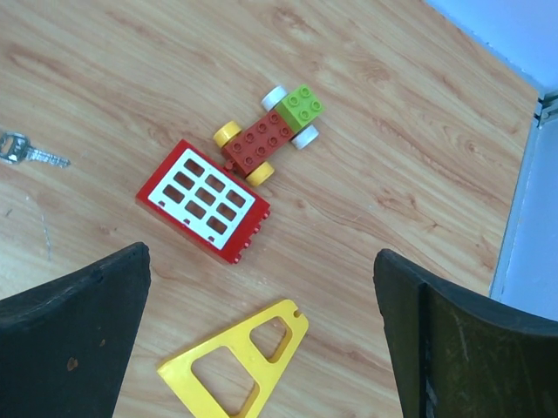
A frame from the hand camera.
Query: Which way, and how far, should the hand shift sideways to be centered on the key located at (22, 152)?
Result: 7.9 inches to the left
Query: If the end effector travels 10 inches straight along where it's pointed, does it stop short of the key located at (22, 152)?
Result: No
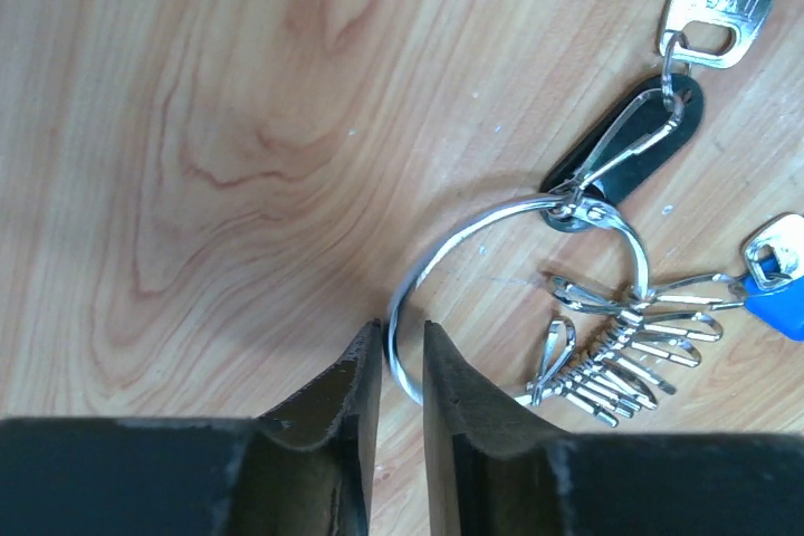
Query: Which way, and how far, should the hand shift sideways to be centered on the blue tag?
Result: 5.5 inches to the right
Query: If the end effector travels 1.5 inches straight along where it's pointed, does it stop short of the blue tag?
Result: No
